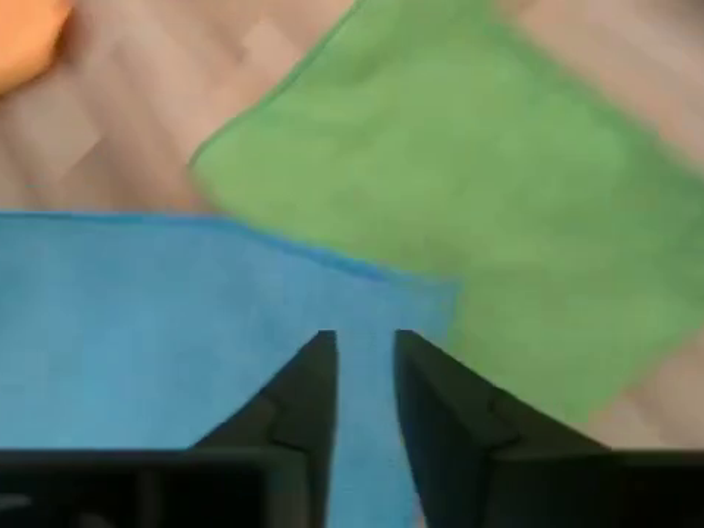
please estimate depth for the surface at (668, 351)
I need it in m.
Roughly 0.189m.
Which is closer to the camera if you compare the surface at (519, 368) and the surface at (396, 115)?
The surface at (519, 368).
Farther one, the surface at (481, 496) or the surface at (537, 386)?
The surface at (537, 386).
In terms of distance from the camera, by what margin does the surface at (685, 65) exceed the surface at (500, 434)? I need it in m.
Roughly 0.148m.
